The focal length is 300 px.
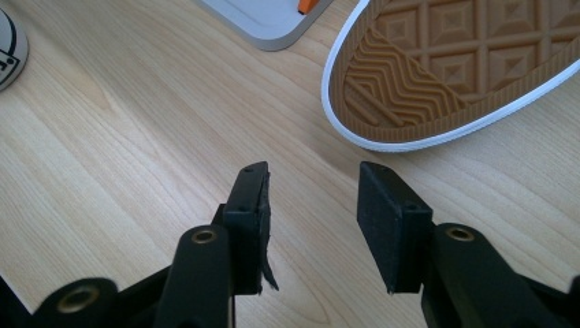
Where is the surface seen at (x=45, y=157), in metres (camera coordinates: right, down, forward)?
(-0.165, -0.004, 0.200)

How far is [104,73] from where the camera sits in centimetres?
20.9

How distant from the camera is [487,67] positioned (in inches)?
5.21

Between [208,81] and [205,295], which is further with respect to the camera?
[208,81]

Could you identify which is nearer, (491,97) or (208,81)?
(491,97)

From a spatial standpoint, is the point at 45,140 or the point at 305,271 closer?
the point at 305,271

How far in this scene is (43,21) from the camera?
0.22 metres

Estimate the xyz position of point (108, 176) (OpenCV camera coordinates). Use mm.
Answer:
(-118, 9, 192)

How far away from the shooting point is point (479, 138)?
17.5cm

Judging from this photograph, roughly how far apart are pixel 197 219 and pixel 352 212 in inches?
3.67

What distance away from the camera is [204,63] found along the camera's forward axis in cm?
20.2

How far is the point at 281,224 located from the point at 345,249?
4.0 centimetres

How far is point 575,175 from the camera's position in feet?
0.54

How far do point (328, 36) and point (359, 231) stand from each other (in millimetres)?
128

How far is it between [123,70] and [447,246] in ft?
0.73

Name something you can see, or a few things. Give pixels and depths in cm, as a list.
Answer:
- upturned sole (452, 69): 13.6 cm

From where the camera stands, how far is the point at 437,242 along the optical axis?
68 millimetres

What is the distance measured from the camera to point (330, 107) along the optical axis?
0.506 ft
